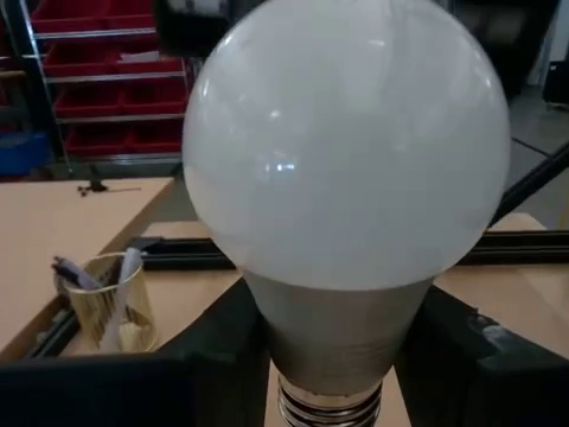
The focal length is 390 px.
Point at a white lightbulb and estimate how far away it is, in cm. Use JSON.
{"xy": [346, 141], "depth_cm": 5.0}
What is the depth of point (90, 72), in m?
3.13
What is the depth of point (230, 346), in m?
0.06
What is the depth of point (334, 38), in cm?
5.2
